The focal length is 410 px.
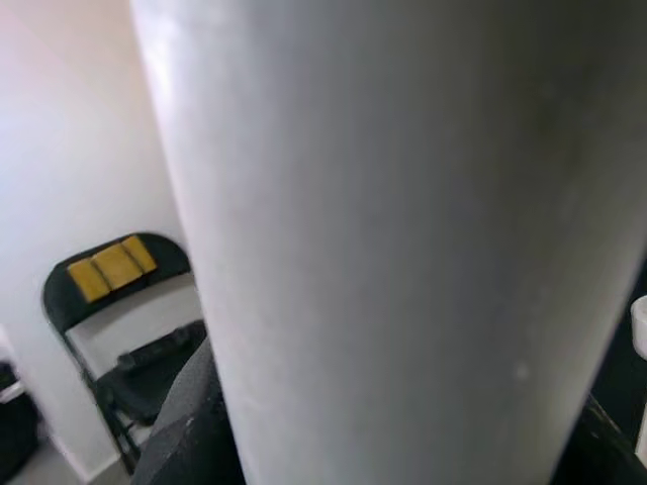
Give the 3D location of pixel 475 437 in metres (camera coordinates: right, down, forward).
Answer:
(0.021, 0.027, 0.056)

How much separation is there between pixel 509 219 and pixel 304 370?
0.100ft

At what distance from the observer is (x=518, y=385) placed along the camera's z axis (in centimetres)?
5.4

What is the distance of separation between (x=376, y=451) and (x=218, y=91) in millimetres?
50

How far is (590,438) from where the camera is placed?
6.2cm

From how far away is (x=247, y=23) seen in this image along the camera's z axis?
3.9 cm

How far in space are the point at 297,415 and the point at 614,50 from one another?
5.5 cm

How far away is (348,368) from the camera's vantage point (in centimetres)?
5.1

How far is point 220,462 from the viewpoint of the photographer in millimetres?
62

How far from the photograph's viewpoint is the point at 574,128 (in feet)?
0.135

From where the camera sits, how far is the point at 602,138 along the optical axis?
0.042m

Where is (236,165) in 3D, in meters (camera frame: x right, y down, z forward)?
(-0.010, -0.008, 0.046)

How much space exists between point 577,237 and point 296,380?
0.126 ft

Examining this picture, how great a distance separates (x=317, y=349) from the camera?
0.167 feet
